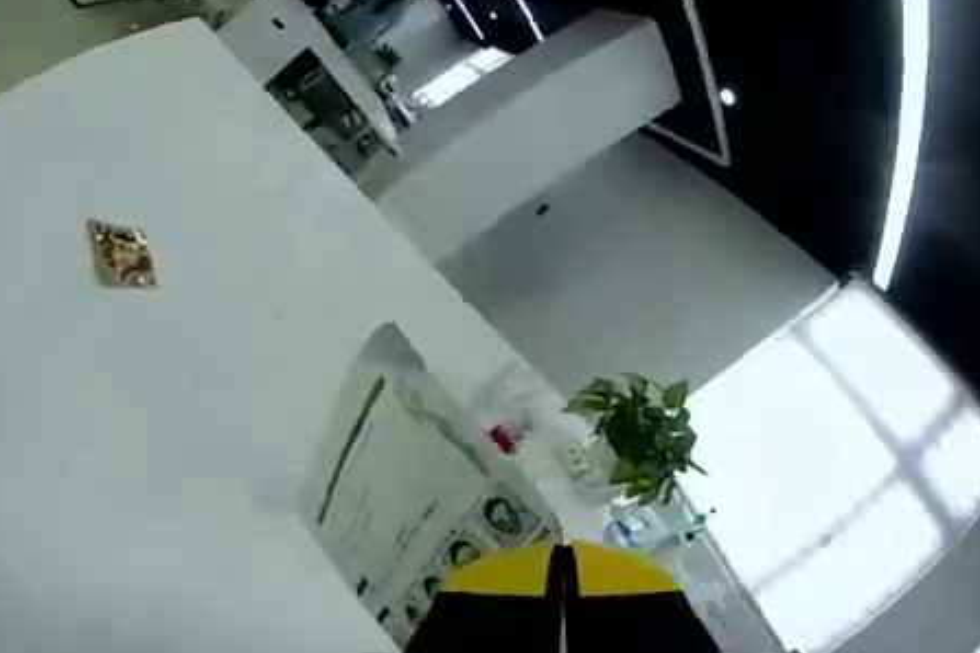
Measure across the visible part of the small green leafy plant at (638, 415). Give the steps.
Physical size: about 30.1 cm
Edge pixels: (617, 381), (676, 476)
Apparent size = sqrt((676 - 617)^2 + (476 - 381)^2) = 112 px
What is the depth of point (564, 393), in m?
2.885
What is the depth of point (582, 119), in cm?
271.9
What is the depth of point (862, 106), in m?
1.856
